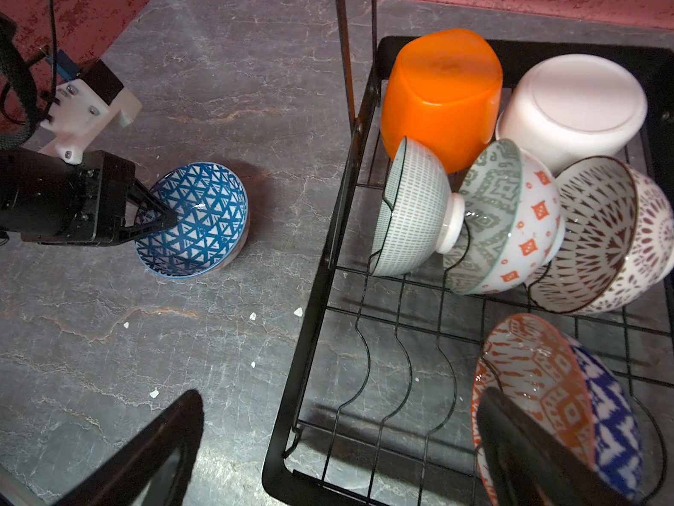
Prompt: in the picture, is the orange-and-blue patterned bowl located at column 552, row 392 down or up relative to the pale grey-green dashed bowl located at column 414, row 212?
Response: down

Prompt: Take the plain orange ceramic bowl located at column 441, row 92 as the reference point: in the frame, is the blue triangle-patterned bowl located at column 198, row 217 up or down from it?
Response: down

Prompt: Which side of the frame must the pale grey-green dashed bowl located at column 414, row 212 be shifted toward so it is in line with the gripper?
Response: left

